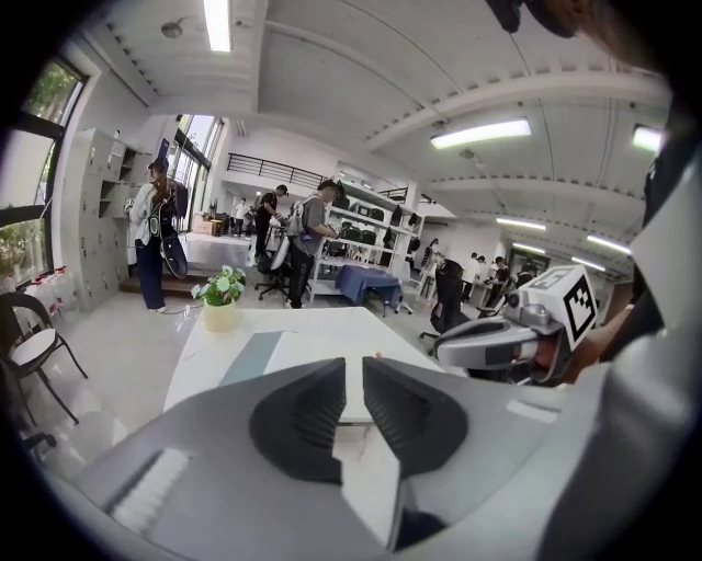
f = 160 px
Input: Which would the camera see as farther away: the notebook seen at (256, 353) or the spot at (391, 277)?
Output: The spot at (391, 277).
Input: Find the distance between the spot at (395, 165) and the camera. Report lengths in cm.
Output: 302.6 cm.
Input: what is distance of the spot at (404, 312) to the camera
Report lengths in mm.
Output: 2939 mm.
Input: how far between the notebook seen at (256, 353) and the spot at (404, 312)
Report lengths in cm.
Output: 291.5 cm.
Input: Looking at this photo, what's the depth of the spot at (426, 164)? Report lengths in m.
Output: 2.827 m.
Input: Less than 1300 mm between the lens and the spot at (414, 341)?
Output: No.
